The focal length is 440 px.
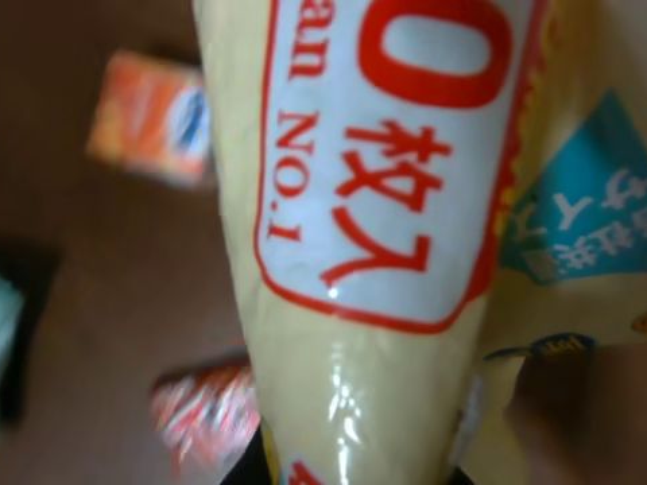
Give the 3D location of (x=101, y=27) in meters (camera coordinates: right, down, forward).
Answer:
(-0.136, -0.132, 0.267)

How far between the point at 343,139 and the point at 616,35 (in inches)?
1.80

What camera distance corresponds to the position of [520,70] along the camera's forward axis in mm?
57

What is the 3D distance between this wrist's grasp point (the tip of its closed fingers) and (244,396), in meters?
0.139

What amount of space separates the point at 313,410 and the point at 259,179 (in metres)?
0.033

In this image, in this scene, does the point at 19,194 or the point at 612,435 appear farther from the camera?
the point at 19,194

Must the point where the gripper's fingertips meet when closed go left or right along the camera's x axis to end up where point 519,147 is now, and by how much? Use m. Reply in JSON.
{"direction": "right", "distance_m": 0.026}

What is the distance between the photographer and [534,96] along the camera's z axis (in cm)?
5.9

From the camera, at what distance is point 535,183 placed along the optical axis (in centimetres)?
7.2

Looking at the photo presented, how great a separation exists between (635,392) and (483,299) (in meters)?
0.189

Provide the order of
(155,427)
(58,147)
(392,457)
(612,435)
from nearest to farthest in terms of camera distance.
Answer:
(392,457) < (612,435) < (155,427) < (58,147)

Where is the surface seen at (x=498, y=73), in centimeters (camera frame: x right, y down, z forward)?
(2.2, -2.2, 5.6)

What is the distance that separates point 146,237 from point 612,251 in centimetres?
23.7

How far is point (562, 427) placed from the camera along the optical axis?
201 mm

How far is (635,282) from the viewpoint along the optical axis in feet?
0.262

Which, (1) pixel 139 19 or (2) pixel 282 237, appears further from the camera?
(1) pixel 139 19

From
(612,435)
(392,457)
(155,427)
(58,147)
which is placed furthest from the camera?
(58,147)

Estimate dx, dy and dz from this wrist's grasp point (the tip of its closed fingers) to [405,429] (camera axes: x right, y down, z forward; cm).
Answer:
(1.0, -1.1, -4.0)

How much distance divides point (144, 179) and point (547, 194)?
23.5 cm

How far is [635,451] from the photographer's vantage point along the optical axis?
0.193 m

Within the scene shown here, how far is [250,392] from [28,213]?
0.611ft

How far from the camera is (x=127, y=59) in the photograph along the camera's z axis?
233 mm

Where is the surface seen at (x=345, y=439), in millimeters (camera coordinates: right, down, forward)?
(3, 25, 55)

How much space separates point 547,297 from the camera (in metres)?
0.084

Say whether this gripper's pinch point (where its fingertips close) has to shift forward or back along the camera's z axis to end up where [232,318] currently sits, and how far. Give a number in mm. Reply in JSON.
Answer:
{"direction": "forward", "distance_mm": 147}

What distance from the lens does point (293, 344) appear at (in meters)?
0.060

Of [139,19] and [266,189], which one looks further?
[139,19]
